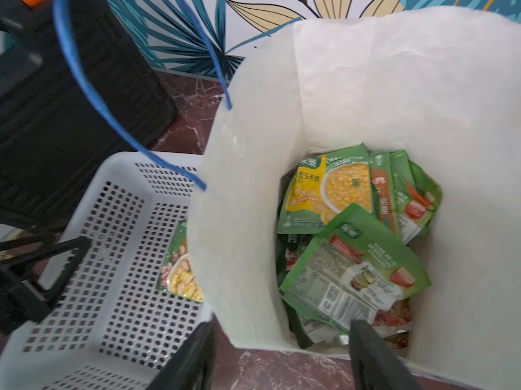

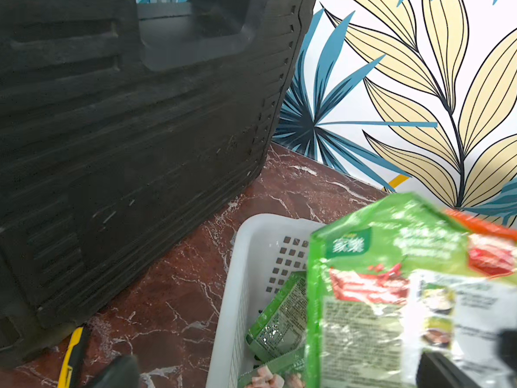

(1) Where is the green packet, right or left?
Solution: right
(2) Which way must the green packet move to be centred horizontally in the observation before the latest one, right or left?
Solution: left
